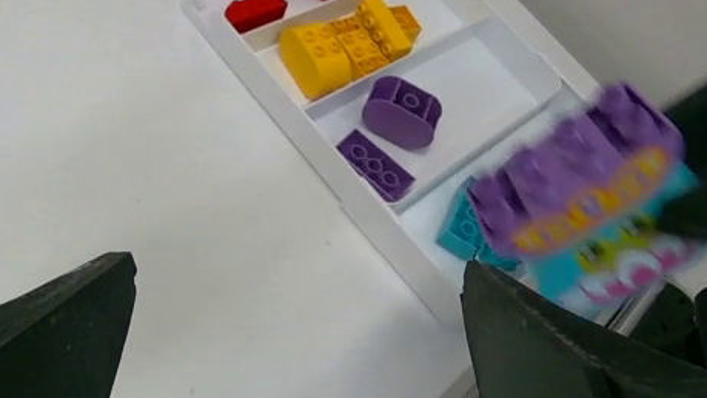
The gap between the jaw tips and the purple lego at pixel (402, 113) is about 35cm.
Distance from the claw tips to the yellow brick at pixel (313, 56) is estimated at 36cm.
